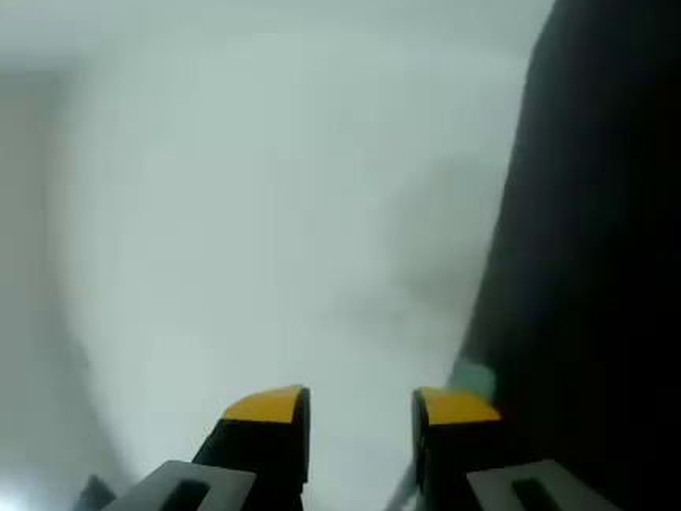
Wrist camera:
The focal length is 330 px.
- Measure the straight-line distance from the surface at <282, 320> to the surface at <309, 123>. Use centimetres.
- 41.8 centimetres.
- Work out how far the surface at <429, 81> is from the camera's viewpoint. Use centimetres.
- 50.4 centimetres.
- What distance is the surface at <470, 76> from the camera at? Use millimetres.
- 476 millimetres.
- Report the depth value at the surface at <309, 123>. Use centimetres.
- 59.8 centimetres.
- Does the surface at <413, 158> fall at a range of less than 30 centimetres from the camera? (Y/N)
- N.
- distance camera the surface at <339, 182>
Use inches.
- 23.8 inches.
